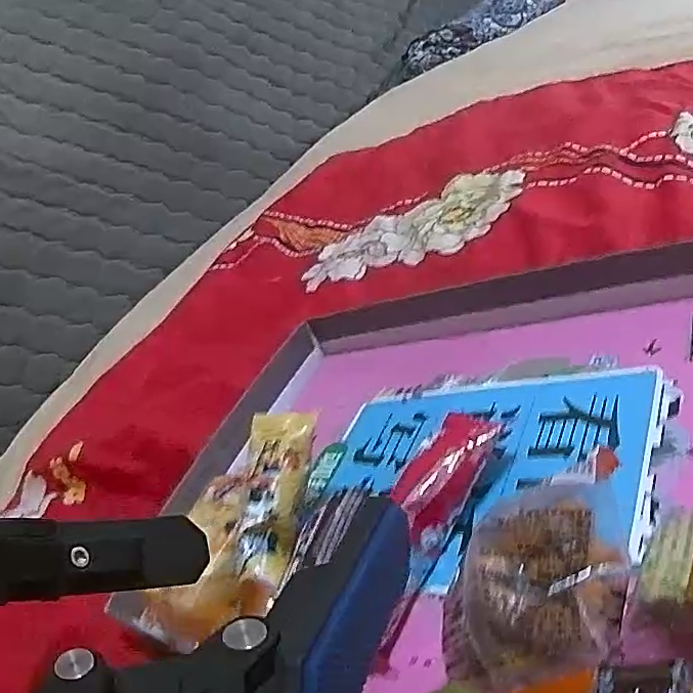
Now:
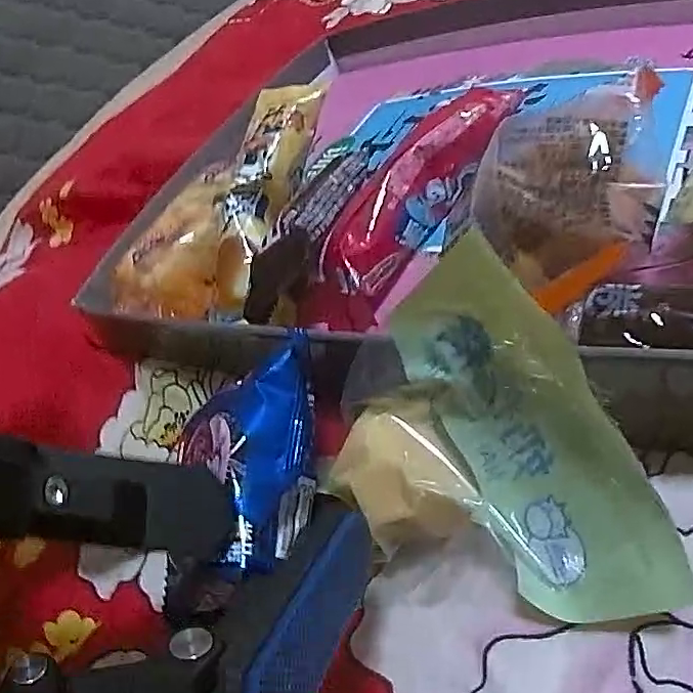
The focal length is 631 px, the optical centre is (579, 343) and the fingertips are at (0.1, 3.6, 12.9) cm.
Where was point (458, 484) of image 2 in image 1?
out of view
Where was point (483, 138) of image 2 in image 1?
[465, 483]
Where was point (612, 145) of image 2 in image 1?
[579, 536]
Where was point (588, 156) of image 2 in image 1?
[558, 546]
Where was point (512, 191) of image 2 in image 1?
[495, 597]
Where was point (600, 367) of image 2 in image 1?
out of view
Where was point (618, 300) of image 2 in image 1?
[594, 692]
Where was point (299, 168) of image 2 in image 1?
[301, 499]
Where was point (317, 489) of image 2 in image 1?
out of view
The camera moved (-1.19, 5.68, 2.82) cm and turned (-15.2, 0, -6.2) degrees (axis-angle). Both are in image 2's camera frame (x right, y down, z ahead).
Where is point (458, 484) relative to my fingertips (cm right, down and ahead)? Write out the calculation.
In image 1: out of view, so can't triangulate
Estimated depth ≈ 12.6 cm
Right of the camera = (x - centre x) · depth / focal length = (458 - 579) · 12.6 / 631 = -2.4 cm
Down from the camera = (y - centre y) · depth / focal length = (484 - 343) · 12.6 / 631 = 2.8 cm
Offset = (right, down, depth) - fingertips = (-2.4, 2.8, 12.6) - (0.1, 3.6, 12.9) = (-2.5, -0.8, -0.3) cm
Is that point where the fingertips would close? maybe
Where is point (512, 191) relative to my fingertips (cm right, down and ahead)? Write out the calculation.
In image 1: (495, 597)
Lens distortion: too large to triangulate
Estimated depth ≈ 15.0 cm
Right of the camera = (x - centre x) · depth / focal length = (512 - 579) · 15.0 / 631 = -1.6 cm
Down from the camera = (y - centre y) · depth / focal length = (191 - 343) · 15.0 / 631 = -3.6 cm
Offset = (right, down, depth) - fingertips = (-1.6, -3.6, 15.0) - (0.1, 3.6, 12.9) = (-1.7, -7.2, 2.1) cm
Is that point where the fingertips would close? no
